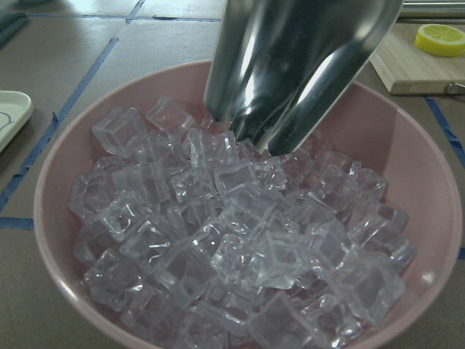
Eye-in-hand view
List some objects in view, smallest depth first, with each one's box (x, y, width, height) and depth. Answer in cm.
- clear plastic ice cube: [302, 293, 61, 56], 15.4 cm
- clear plastic ice cube: [326, 249, 79, 77], 15.4 cm
- clear plastic ice cube: [248, 292, 69, 57], 15.5 cm
- clear plastic ice cube: [84, 249, 58, 62], 16.1 cm
- clear plastic ice cube: [195, 278, 69, 58], 16.5 cm
- clear plastic ice cube: [152, 244, 65, 64], 17.2 cm
- clear plastic ice cube: [73, 220, 45, 48], 17.2 cm
- clear plastic ice cube: [348, 214, 69, 59], 17.5 cm
- clear plastic ice cube: [120, 214, 56, 61], 18.0 cm
- clear plastic ice cube: [97, 191, 53, 51], 18.3 cm
- clear plastic ice cube: [171, 168, 46, 34], 20.8 cm
- clear plastic ice cube: [92, 107, 55, 52], 21.3 cm
- clear plastic ice cube: [189, 129, 49, 38], 22.2 cm
- pink bowl: [33, 62, 429, 287], 22.4 cm
- clear plastic ice cube: [145, 97, 55, 43], 23.3 cm
- white plate: [0, 91, 33, 61], 35.7 cm
- wooden cutting board: [371, 23, 94, 72], 39.2 cm
- yellow lemon slice: [415, 24, 50, 33], 40.8 cm
- green cloth: [0, 11, 28, 36], 49.4 cm

